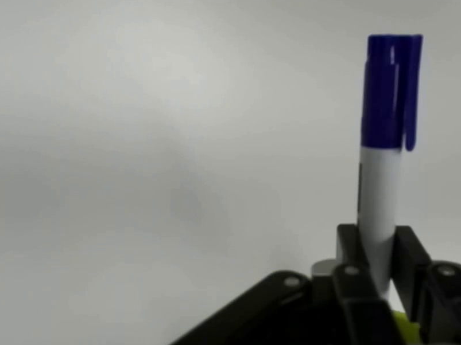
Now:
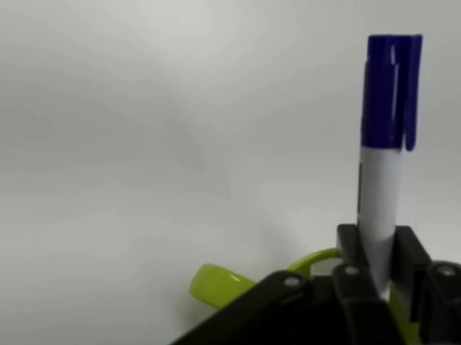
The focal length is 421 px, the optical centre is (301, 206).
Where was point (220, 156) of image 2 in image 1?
[228, 204]
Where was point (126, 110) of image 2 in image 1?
[129, 168]
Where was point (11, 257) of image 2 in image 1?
[34, 330]
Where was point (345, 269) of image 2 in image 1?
on the gripper
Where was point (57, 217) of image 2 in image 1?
[75, 284]
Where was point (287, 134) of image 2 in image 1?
[291, 174]
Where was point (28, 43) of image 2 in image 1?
[26, 112]
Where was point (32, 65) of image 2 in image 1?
[32, 133]
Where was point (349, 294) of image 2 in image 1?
on the gripper
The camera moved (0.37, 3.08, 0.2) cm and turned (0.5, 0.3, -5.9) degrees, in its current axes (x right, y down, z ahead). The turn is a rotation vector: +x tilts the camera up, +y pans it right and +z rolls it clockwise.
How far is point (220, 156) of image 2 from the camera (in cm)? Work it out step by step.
Match in image 1: (228, 204)
Lens distortion: small
With the camera's turn undone = (228, 204) rotated by (-0.5, -0.3, 5.9) degrees = (226, 200)
Parallax in y = 200 - 156 = 44 px
Pixels from centre = 200 - 206 = -6 px
Depth = (focal length * move down - pixels from centre * move ahead) / parallax = (421 * 3.08 - (-6) * 0.2) / 44 = (1296.68 - (-1.2)) / 44 = 1297.88 / 44 = 29.5 cm
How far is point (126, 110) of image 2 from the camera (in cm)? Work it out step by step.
Match in image 1: (129, 168)
Lens distortion: small
With the camera's turn undone = (129, 168) rotated by (-0.5, -0.3, 5.9) degrees = (131, 154)
Parallax in y = 154 - 110 = 44 px
Pixels from centre = 154 - 206 = -52 px
Depth = (focal length * move down - pixels from centre * move ahead) / parallax = (421 * 3.08 - (-52) * 0.2) / 44 = (1296.68 - (-10.4)) / 44 = 1307.08 / 44 = 29.7 cm
